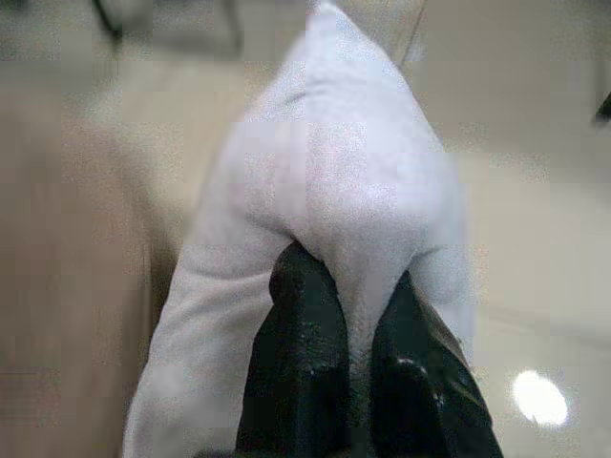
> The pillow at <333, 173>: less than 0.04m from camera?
nope
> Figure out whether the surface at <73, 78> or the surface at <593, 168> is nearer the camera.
In the depth comparison of the surface at <593, 168> and the surface at <73, 78>, the closer one is the surface at <593, 168>.
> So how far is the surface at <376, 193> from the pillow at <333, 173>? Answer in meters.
The distance separating the surface at <376, 193> and the pillow at <333, 173> is roughly 0.012m.
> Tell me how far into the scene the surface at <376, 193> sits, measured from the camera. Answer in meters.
From where the picture was taken, the surface at <376, 193> is about 0.072m away.
